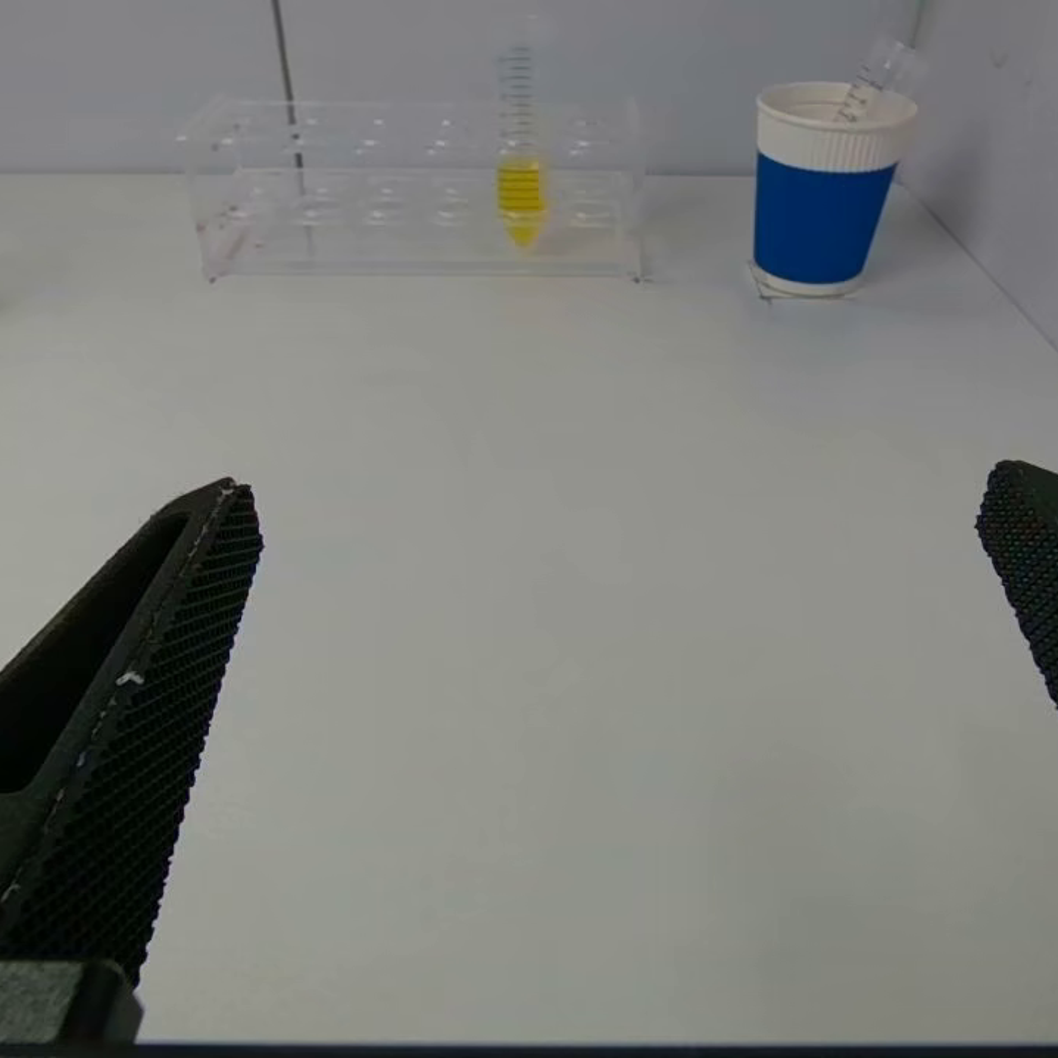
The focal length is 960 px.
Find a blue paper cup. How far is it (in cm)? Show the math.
Pixel: (829, 158)
Opposite edges: (830, 294), (838, 83)
Size in pixels = √((838 − 830)² + (294 − 83)²) = 211 px
Physical size ≈ 10.8 cm
Distance = focal length × physical size ÷ size in pixels = 960 × 10.8 ÷ 211 = 49.1 cm
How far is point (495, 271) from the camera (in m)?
0.524
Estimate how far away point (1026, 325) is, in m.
0.481
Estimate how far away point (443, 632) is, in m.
0.307
